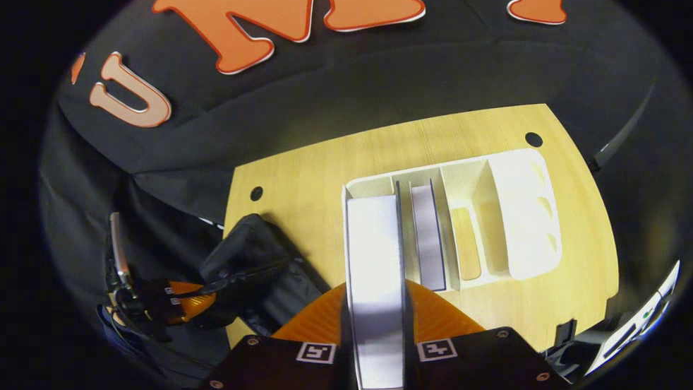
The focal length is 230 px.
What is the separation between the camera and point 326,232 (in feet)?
1.827

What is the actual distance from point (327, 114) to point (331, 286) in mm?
471

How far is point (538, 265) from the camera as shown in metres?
0.244

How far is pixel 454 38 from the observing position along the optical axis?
0.908 ft

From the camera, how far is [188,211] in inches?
35.38

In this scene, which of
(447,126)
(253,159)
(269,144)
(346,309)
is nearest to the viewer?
(346,309)

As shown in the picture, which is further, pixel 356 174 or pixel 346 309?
pixel 356 174

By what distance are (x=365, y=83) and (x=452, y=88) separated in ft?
0.696

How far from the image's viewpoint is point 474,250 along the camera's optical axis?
41.2cm

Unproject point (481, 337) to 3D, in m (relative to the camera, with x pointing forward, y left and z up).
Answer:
(0.060, -0.050, -0.064)

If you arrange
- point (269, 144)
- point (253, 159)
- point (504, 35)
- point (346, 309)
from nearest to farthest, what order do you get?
point (346, 309) → point (504, 35) → point (269, 144) → point (253, 159)

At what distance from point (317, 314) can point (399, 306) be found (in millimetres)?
44

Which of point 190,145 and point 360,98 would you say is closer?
point 360,98

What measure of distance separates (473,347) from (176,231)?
1.117 meters

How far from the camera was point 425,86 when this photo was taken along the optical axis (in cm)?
43.7

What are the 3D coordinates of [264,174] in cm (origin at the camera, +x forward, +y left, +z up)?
(72.1, 27.2, 7.3)

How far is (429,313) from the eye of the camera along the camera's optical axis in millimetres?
95

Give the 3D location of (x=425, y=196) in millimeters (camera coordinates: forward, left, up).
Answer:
(279, -100, -3)

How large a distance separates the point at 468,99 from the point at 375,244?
57.1cm

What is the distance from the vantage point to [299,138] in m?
0.638

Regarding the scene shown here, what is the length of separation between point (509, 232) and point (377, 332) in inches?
11.07

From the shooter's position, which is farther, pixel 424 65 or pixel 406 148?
pixel 406 148

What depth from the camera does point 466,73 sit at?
1.238 feet
